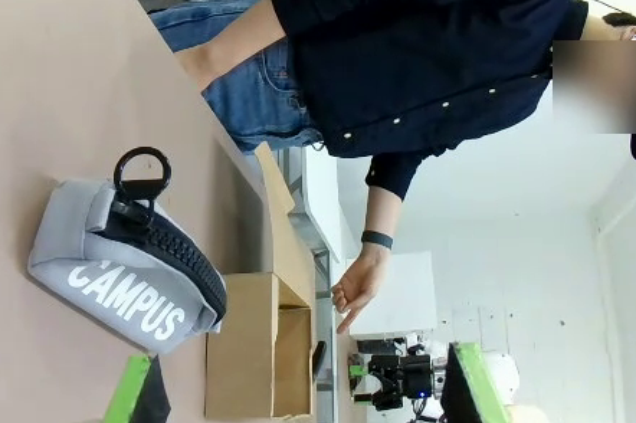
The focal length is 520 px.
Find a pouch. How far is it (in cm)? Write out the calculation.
Position in the image: (124, 281)
Endpoints: (56, 295), (187, 234)
Size in pixels = sqrt((187 - 56)^2 + (295 - 234)^2) = 145 px
Actual size: about 10.8 cm
Depth = focal length * actual size / size in pixels = 520 * 10.8 / 145 = 38.7 cm
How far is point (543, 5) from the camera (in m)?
0.683
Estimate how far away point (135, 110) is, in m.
0.523
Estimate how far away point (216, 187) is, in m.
0.727
